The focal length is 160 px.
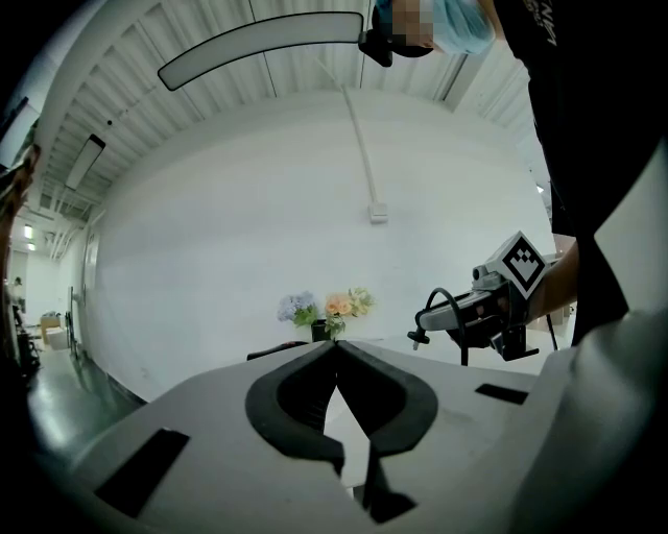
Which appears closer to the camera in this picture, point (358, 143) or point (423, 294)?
point (423, 294)

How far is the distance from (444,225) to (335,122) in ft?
3.260

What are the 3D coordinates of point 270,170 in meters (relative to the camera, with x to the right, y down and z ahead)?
(-0.379, -0.568, 0.815)

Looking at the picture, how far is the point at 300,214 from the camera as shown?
0.769 m

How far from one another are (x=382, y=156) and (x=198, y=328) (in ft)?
4.817

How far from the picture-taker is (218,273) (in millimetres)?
731

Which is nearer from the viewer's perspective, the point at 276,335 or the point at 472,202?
the point at 276,335

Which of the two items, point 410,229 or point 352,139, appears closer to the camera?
point 410,229

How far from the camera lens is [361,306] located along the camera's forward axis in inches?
19.97

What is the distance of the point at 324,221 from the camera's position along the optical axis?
76.2 centimetres

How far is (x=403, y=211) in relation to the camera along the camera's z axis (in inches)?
30.22

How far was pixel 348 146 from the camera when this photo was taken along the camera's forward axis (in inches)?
32.99

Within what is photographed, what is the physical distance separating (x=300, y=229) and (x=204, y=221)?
0.628 meters

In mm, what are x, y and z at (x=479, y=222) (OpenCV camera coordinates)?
(900, -270, 758)

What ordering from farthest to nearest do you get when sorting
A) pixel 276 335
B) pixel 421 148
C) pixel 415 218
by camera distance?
1. pixel 421 148
2. pixel 415 218
3. pixel 276 335

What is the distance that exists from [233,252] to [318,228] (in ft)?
1.543

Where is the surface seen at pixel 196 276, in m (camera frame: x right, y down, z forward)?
(-0.788, 0.063, 0.731)

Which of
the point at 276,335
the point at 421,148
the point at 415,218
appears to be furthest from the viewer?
the point at 421,148

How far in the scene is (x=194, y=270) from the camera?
0.737 m

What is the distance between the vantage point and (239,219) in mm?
772

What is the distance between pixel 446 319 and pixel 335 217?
0.685 meters

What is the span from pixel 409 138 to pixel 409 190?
0.481m

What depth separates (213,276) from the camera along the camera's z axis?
0.729 meters
